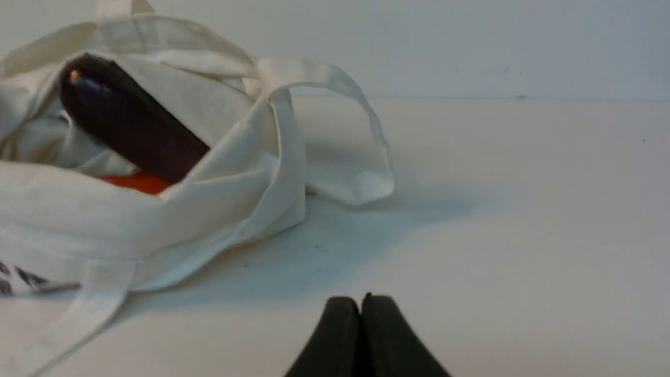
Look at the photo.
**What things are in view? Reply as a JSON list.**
["white cloth bag", "eggplant", "red object", "white table surface", "black gripper"]

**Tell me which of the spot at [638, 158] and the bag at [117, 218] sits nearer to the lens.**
The bag at [117, 218]

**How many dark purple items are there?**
One

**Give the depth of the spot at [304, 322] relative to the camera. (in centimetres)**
34.0 centimeters

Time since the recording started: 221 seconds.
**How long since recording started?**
221 seconds

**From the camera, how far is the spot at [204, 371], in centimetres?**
30.9 centimeters

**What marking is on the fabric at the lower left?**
Black print

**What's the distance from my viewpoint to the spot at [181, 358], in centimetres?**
31.8 centimeters

